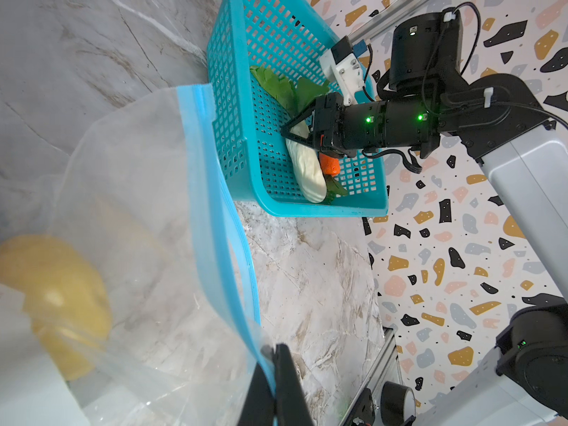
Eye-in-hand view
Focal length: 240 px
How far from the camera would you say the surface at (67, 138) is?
0.193 meters
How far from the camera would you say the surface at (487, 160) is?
0.254 meters
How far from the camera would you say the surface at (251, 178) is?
0.207 meters
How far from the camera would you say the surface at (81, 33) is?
0.214 meters
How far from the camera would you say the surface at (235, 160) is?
0.233 meters
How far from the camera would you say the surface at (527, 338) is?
0.262 meters
